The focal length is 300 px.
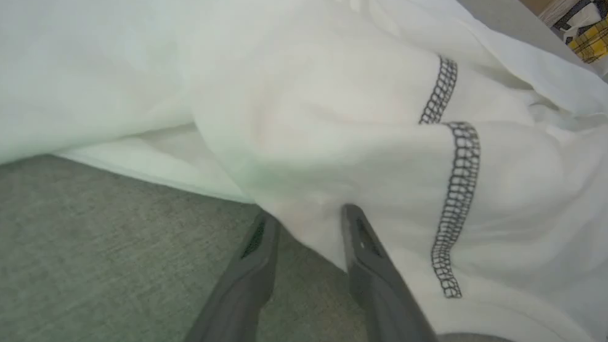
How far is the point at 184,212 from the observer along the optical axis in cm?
10.7

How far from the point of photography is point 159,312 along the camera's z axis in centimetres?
9.1

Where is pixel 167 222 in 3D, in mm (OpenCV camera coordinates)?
(-46, 17, 104)

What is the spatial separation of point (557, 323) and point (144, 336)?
174 millimetres

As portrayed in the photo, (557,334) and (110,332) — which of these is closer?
(110,332)

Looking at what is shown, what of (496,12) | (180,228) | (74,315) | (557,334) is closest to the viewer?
(74,315)

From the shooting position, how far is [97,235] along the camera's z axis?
0.095 meters

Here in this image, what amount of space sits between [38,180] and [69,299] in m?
0.039

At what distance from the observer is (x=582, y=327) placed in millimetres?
128

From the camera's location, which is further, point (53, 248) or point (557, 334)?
point (557, 334)

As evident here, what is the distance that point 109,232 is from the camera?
0.097m

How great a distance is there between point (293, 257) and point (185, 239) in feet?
0.127

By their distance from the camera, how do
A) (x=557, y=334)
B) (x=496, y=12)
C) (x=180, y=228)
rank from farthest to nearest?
1. (x=496, y=12)
2. (x=557, y=334)
3. (x=180, y=228)

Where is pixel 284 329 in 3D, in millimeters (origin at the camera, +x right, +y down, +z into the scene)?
(-7, 55, 102)

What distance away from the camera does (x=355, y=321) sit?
0.112 meters

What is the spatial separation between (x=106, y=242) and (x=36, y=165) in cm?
3.5

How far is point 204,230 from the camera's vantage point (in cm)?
10.7

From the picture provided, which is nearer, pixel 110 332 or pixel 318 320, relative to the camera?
pixel 110 332

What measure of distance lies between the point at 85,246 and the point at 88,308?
0.019 m

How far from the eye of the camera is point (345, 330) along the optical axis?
0.110m

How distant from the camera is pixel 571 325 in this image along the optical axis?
12.7 cm

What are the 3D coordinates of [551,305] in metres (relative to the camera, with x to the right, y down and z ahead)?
(0.116, 0.063, 0.127)

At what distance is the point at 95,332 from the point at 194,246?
0.117 feet
